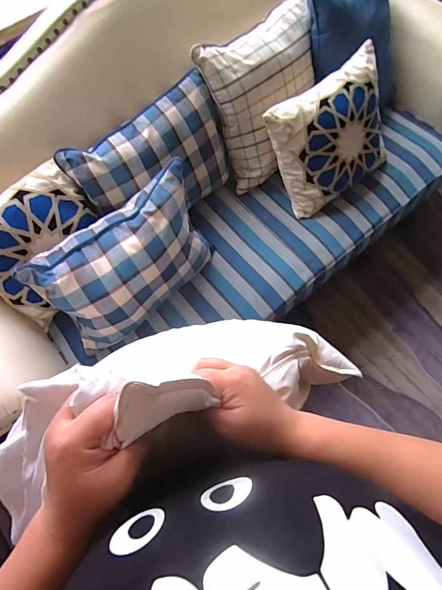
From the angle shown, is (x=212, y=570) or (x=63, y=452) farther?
(x=63, y=452)

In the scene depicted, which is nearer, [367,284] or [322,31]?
[322,31]

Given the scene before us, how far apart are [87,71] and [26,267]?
61.1cm

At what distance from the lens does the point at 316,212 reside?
119.2cm

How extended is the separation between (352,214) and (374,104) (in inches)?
13.40

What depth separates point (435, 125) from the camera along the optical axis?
1.315 m

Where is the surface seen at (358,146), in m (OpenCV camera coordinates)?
(0.438, -0.474, 1.100)

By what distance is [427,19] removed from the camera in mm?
1163

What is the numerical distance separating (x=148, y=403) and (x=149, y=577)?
0.333ft

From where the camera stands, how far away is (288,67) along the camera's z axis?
3.297ft

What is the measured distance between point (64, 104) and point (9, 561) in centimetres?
110.1

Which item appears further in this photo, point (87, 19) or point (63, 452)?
point (87, 19)

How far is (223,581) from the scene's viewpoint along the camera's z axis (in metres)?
0.190

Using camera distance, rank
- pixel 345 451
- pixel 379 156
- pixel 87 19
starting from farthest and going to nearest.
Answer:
pixel 379 156
pixel 87 19
pixel 345 451

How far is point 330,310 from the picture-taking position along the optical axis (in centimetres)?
161.0

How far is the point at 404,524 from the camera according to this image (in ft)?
0.706

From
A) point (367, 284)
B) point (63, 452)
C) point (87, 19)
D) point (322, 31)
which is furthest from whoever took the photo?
point (367, 284)

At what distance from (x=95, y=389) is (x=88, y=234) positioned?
69.1cm

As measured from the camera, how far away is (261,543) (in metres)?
0.205

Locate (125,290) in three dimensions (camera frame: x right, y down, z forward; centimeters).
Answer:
(-24.6, -1.1, 88.7)

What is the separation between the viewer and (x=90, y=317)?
0.881m

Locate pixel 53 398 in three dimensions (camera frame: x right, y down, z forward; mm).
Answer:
(-169, 104, 347)

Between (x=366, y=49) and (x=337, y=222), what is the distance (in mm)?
513
